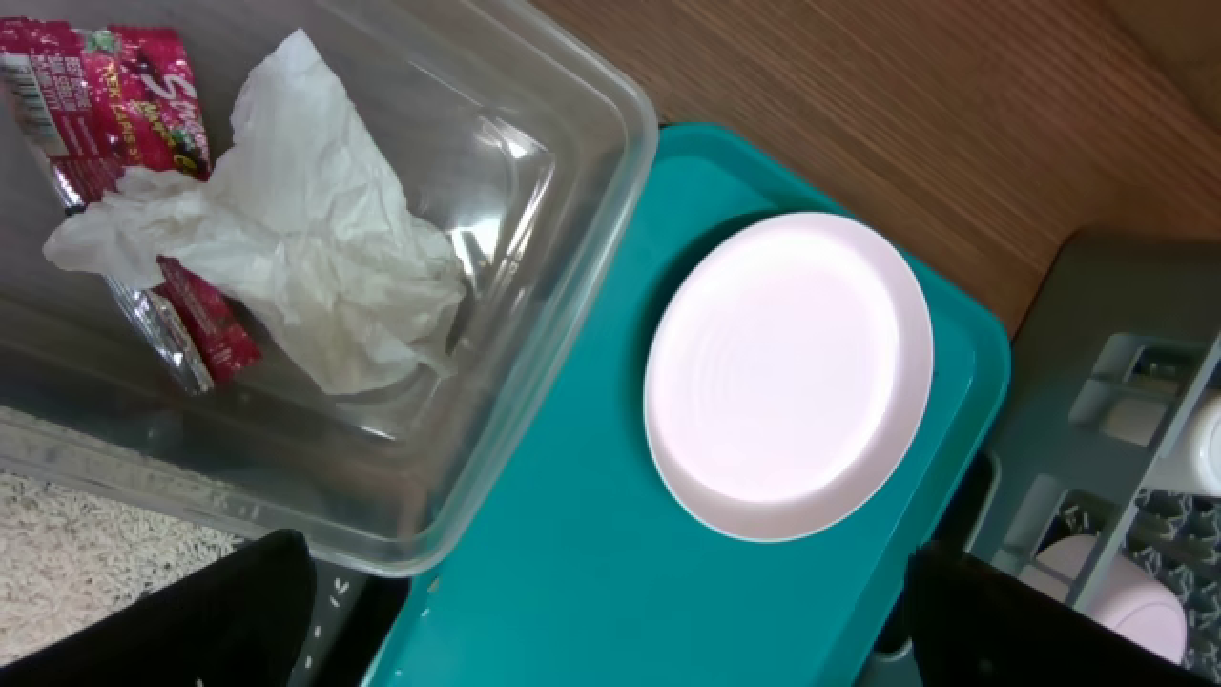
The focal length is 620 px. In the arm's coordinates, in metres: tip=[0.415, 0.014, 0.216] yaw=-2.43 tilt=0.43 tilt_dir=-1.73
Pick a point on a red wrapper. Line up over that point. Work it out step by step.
Red wrapper: at (100, 84)
Where the gripper would land: (459, 335)
Error right in the image ≈ -0.125 m
Error up in the image ≈ 0.101 m
Image right, in the arm's axes = (cos(yaw), sin(yaw)) = (cos(-2.43), sin(-2.43)) = (-0.757, -0.653)
Image up, in the arm's axes = (-sin(yaw), cos(yaw)) = (0.653, -0.757)
Move = error right × image right + error up × image up = -0.125 × (-0.757, -0.653) + 0.101 × (0.653, -0.757) = (0.161, 0.005) m
Target = tip + move = (0.415, 0.014) + (0.161, 0.005) = (0.576, 0.019) m
Length of the move = √(0.161² + 0.005²) = 0.161 m
Lined up already (within 0.02 m)? 0.161 ≥ 0.02, so no
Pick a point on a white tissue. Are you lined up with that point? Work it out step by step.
White tissue: at (298, 231)
Where the gripper would land: (459, 335)
Error right in the image ≈ -0.063 m
Error up in the image ≈ 0.049 m
Image right, in the arm's axes = (cos(yaw), sin(yaw)) = (cos(-2.43), sin(-2.43)) = (-0.757, -0.653)
Image up, in the arm's axes = (-sin(yaw), cos(yaw)) = (0.653, -0.757)
Move = error right × image right + error up × image up = -0.063 × (-0.757, -0.653) + 0.049 × (0.653, -0.757) = (0.080, 0.004) m
Target = tip + move = (0.415, 0.014) + (0.080, 0.004) = (0.495, 0.018) m
Length of the move = √(0.080² + 0.004²) = 0.080 m
Lined up (within 0.02 m)? 0.080 ≥ 0.02, so no
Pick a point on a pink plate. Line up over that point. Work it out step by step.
Pink plate: at (790, 355)
Where the gripper would land: (459, 335)
Error right in the image ≈ 0.185 m
Error up in the image ≈ -0.018 m
Image right, in the arm's axes = (cos(yaw), sin(yaw)) = (cos(-2.43), sin(-2.43)) = (-0.757, -0.653)
Image up, in the arm's axes = (-sin(yaw), cos(yaw)) = (0.653, -0.757)
Move = error right × image right + error up × image up = 0.185 × (-0.757, -0.653) + (-0.018) × (0.653, -0.757) = (-0.152, -0.107) m
Target = tip + move = (0.415, 0.014) + (-0.152, -0.107) = (0.263, -0.093) m
Length of the move = √((-0.152)² + (-0.107)²) = 0.186 m
Lined up already (within 0.02 m)? 0.186 ≥ 0.02, so no
